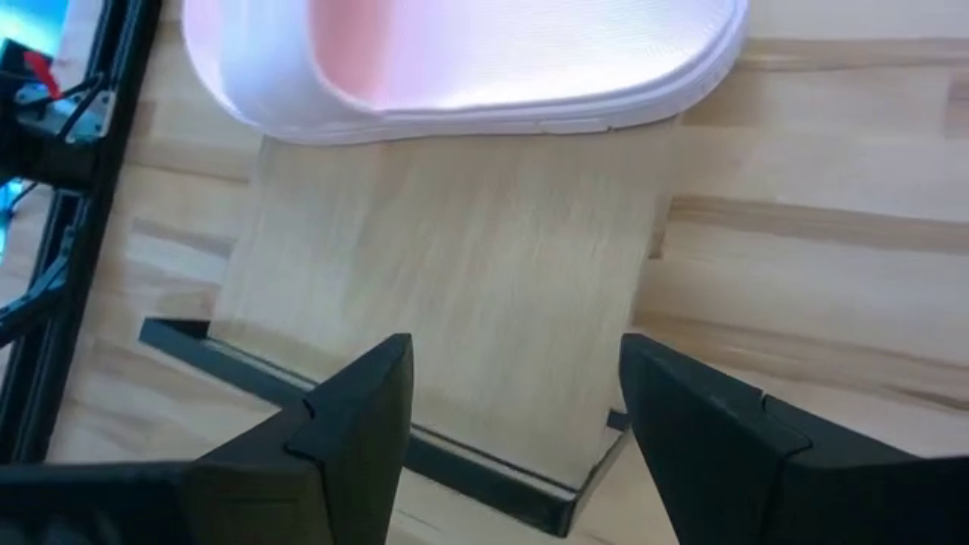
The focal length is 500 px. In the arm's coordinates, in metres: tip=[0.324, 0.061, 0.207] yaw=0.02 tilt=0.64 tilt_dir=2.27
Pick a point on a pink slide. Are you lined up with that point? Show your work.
Pink slide: pixel (330, 70)
Going straight down, the gripper lands at: (598, 347)
Error right in the picture ≈ -0.095 m
Error up in the picture ≈ 0.107 m
Picture right, in the arm's axes = (cos(yaw), sin(yaw)) = (cos(0.02), sin(0.02)) = (1.000, 0.020)
Picture up, in the arm's axes = (-sin(yaw), cos(yaw)) = (-0.020, 1.000)
Move = error right * picture right + error up * picture up = -0.095 * (1.000, 0.020) + 0.107 * (-0.020, 1.000) = (-0.097, 0.105) m
Target = tip + move = (0.324, 0.061) + (-0.097, 0.105) = (0.227, 0.166) m
Distance to move = sqrt((-0.097)^2 + 0.105^2) = 0.143 m
Lined up (within 0.02 m)? 0.143 >= 0.02, so no
